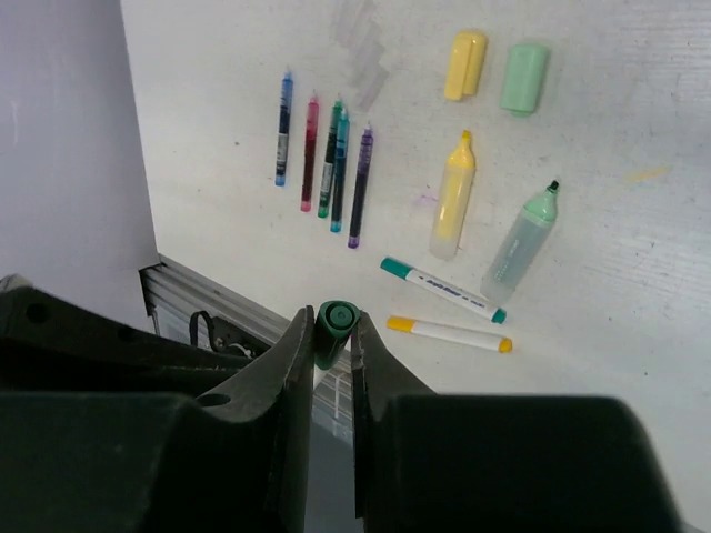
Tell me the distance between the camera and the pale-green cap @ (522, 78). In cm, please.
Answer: 28.0
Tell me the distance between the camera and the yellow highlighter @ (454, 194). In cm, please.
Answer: 33.9
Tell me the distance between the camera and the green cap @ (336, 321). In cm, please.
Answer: 13.3
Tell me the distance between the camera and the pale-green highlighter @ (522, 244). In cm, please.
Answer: 31.5
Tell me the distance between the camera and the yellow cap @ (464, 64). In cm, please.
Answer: 30.3
